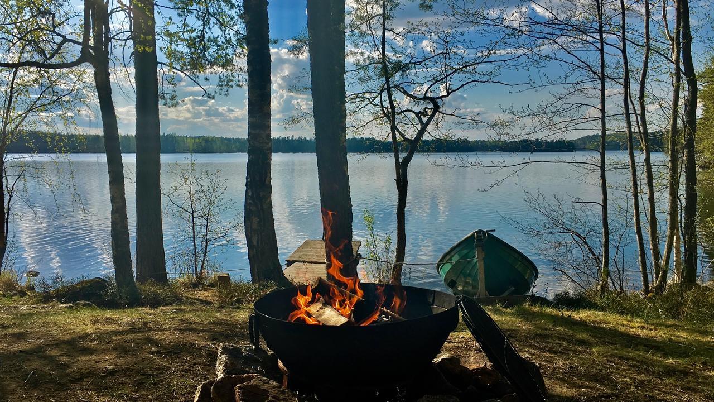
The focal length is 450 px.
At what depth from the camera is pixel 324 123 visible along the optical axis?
602 cm

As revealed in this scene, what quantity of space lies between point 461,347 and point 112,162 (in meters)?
6.18

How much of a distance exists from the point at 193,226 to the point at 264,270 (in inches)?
153

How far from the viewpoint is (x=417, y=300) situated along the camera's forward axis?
3525 millimetres

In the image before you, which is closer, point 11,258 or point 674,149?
point 674,149

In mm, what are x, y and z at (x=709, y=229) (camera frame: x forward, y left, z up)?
(9680, -7548, -603)

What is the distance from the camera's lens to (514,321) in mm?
5355

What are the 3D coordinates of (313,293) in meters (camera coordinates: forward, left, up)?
(3.44, 0.33, -0.70)

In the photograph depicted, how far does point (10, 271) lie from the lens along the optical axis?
39.4ft

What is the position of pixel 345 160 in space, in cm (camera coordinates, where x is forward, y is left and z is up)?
(621, 16, 56)

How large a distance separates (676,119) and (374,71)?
18.0 ft

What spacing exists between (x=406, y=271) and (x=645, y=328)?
9.43 metres

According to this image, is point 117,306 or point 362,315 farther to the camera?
point 117,306

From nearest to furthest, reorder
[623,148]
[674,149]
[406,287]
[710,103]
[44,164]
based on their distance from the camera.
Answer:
[406,287], [674,149], [623,148], [44,164], [710,103]

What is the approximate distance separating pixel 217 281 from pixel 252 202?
1630 mm

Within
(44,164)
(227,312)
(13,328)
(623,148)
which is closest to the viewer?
(13,328)

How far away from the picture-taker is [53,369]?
3.40 metres

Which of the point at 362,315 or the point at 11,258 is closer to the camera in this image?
the point at 362,315

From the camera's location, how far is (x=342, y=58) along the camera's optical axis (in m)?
6.06

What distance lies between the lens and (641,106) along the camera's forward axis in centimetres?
773

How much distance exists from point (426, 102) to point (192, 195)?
6.42m

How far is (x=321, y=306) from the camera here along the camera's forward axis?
3.21 meters

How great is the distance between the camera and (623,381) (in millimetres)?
3555
